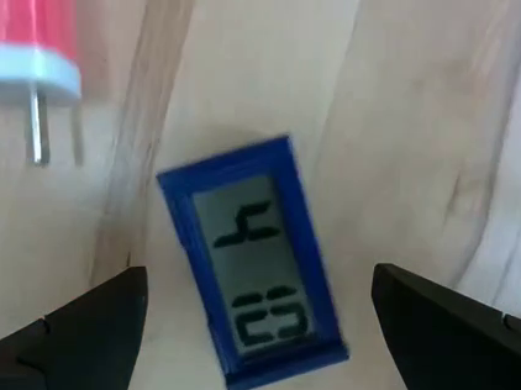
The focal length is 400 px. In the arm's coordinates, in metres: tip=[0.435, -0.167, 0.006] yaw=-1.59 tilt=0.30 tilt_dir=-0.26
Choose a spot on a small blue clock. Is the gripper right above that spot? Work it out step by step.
Small blue clock: at (236, 201)
Where the gripper would land: (267, 280)
Gap right in the picture: about -0.009 m
Gap up in the picture: about 0.023 m
Picture right, in the arm's axes = (cos(yaw), sin(yaw)) = (cos(-1.59), sin(-1.59)) = (-0.019, -1.000)
Picture up, in the arm's axes = (-sin(yaw), cos(yaw)) = (1.000, -0.019)
Move = gap right * picture right + gap up * picture up = -0.009 * (-0.019, -1.000) + 0.023 * (1.000, -0.019) = (0.023, 0.009) m
Target = tip + move = (0.435, -0.167) + (0.023, 0.009) = (0.458, -0.158) m
Length of the move = sqrt(0.023^2 + 0.009^2) = 0.025 m
Lined up (within 0.02 m)? 0.025 >= 0.02, so no
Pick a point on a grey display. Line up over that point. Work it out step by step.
Grey display: at (250, 248)
Where the gripper would land: (267, 280)
Gap right in the picture: about -0.005 m
Gap up in the picture: about 0.010 m
Picture right, in the arm's axes = (cos(yaw), sin(yaw)) = (cos(-1.59), sin(-1.59)) = (-0.019, -1.000)
Picture up, in the arm's axes = (-sin(yaw), cos(yaw)) = (1.000, -0.019)
Move = gap right * picture right + gap up * picture up = -0.005 * (-0.019, -1.000) + 0.010 * (1.000, -0.019) = (0.010, 0.005) m
Target = tip + move = (0.435, -0.167) + (0.010, 0.005) = (0.445, -0.162) m
Length of the move = sqrt(0.010^2 + 0.005^2) = 0.011 m
Lined up before moving (within 0.02 m)? 0.011 < 0.02, so yes
